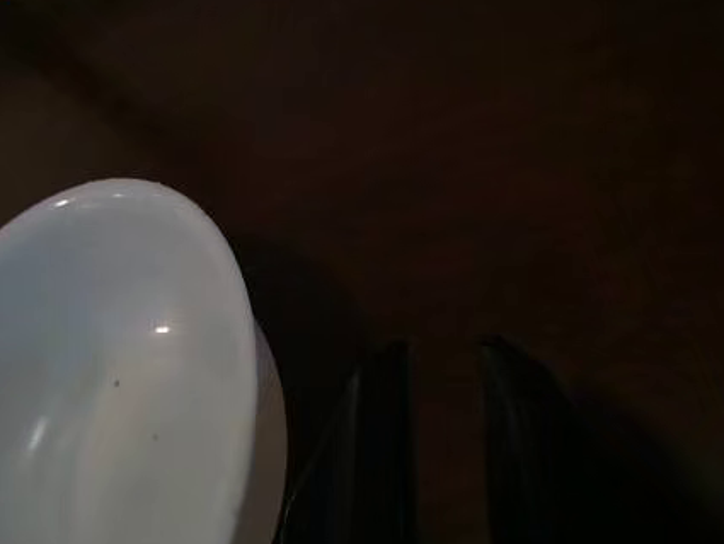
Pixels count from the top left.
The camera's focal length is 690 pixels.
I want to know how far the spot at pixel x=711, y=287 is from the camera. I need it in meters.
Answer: 0.144 meters
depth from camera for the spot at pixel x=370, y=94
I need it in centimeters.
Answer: 22.6 centimeters
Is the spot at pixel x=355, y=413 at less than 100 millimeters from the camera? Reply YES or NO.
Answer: YES
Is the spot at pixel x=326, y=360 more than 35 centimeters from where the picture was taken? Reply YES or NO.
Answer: NO
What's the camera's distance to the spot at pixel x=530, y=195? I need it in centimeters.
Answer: 17.8 centimeters
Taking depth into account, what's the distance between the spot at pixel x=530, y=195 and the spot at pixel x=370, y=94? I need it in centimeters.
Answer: 7.4 centimeters
